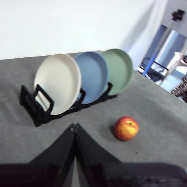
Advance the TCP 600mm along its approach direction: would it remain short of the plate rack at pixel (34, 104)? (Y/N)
N

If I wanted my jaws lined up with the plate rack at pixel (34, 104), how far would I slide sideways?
12cm to the left

